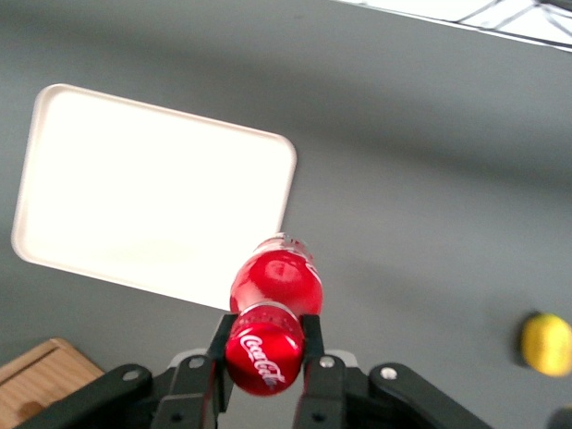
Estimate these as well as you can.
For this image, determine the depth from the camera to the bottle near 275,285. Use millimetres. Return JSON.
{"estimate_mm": 162}
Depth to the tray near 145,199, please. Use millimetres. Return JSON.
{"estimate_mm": 515}
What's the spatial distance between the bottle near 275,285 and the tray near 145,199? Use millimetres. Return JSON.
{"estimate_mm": 409}
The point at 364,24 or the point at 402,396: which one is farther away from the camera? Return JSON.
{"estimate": "point at 364,24"}
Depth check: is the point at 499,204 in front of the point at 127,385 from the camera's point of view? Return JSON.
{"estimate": false}
